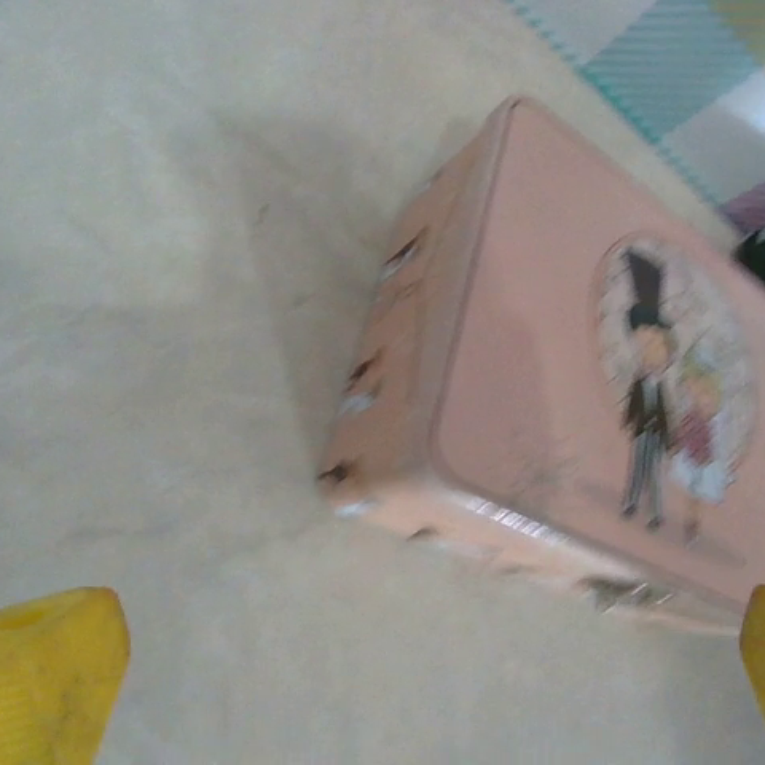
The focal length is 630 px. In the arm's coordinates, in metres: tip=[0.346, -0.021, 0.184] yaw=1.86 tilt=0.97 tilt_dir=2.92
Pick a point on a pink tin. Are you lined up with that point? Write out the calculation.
Pink tin: at (612, 400)
Spot straight below the gripper: (162, 615)
Offset right in the picture ≈ 0.139 m
Offset up in the picture ≈ 0.079 m
Picture right, in the arm's axes = (cos(yaw), sin(yaw)) = (cos(1.86), sin(1.86)) = (-0.285, 0.958)
Picture up, in the arm's axes = (-sin(yaw), cos(yaw)) = (-0.958, -0.285)
Move = offset right · picture right + offset up · picture up = 0.139 · (-0.285, 0.958) + 0.079 · (-0.958, -0.285) = (-0.115, 0.111) m
New position = tip + move = (0.346, -0.021) + (-0.115, 0.111) = (0.231, 0.090) m
Length of the move = √((-0.115)² + 0.111²) = 0.160 m
Lined up (within 0.02 m)? 0.160 ≥ 0.02, so no
